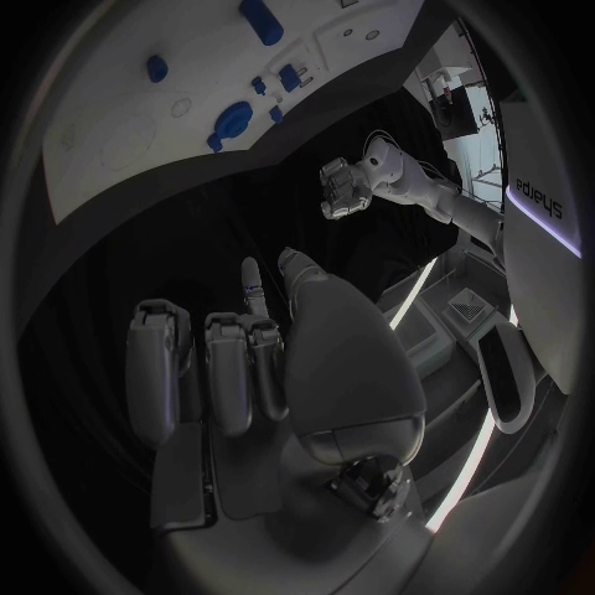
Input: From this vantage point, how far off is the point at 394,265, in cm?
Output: 115.3 cm
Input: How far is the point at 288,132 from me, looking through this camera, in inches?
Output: 16.2 in
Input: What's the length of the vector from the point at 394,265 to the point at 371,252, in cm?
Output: 26.3 cm
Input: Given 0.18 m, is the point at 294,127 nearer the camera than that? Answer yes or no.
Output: No
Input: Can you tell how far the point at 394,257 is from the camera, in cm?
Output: 112.8 cm
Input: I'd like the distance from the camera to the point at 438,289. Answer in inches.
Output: 93.7 in
